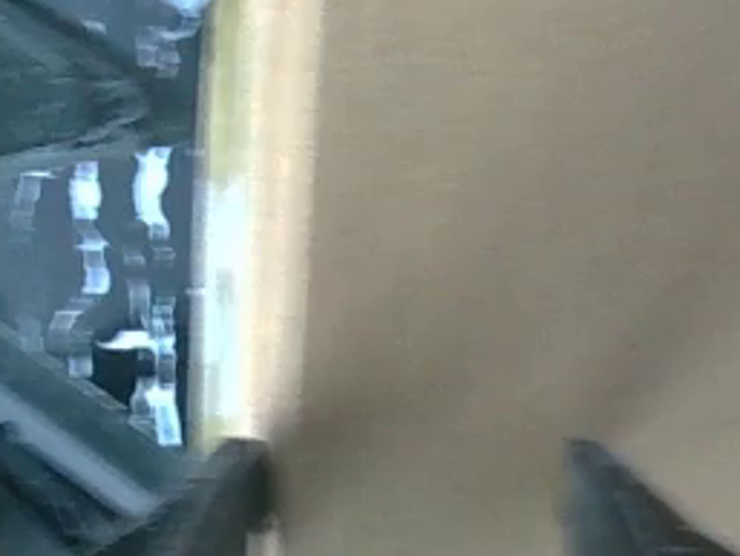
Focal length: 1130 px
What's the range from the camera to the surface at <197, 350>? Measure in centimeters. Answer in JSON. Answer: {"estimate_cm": 32.5}
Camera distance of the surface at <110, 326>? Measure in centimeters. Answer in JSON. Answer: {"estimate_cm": 35.5}
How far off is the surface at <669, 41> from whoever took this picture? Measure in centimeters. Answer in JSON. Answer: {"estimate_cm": 14.2}
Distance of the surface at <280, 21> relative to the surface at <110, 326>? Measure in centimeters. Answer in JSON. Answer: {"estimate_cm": 24.0}
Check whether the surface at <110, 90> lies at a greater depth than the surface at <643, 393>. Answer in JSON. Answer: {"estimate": true}
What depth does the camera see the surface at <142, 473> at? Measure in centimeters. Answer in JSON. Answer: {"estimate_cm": 36.4}
